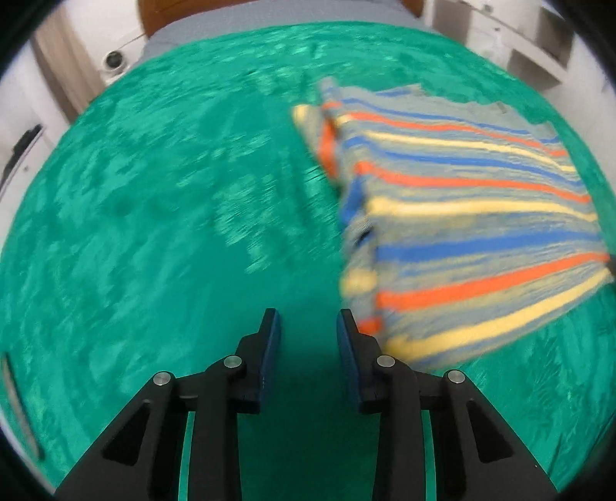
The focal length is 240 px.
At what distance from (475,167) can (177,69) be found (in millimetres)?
578

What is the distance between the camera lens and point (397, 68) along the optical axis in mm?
255

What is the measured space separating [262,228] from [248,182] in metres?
0.040

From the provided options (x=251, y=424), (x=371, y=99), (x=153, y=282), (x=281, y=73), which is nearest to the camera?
(x=251, y=424)

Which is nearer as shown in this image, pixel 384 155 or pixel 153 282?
pixel 153 282

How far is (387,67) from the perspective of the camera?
25.3 cm

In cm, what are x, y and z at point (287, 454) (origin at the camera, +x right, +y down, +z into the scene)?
(-0.9, 9.4, 8.3)

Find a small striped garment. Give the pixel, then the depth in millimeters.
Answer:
(462, 215), 129 millimeters

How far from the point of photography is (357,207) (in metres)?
0.132

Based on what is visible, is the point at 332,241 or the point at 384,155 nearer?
the point at 332,241

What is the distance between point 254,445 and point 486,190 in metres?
0.222

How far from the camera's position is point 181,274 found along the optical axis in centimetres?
12.7

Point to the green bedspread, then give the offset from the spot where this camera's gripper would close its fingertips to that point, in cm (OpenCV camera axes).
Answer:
(153,231), offset (-10.7, -5.2, 1.2)

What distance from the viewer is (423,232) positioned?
0.411 feet

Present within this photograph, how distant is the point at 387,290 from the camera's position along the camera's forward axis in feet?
0.368

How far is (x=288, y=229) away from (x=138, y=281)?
0.105 m

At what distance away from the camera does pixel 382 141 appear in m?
0.163

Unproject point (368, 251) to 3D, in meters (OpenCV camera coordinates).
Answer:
(0.033, -0.002, 0.121)

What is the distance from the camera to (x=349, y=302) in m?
0.114
